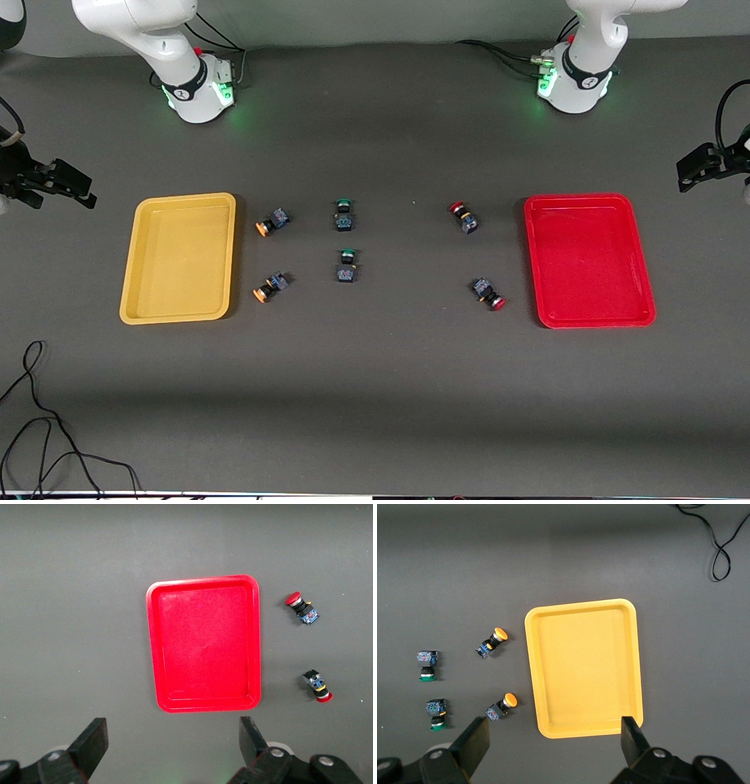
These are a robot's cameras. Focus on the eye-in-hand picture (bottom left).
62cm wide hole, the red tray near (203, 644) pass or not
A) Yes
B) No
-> A
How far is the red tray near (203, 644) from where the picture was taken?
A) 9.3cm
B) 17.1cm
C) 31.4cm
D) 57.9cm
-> D
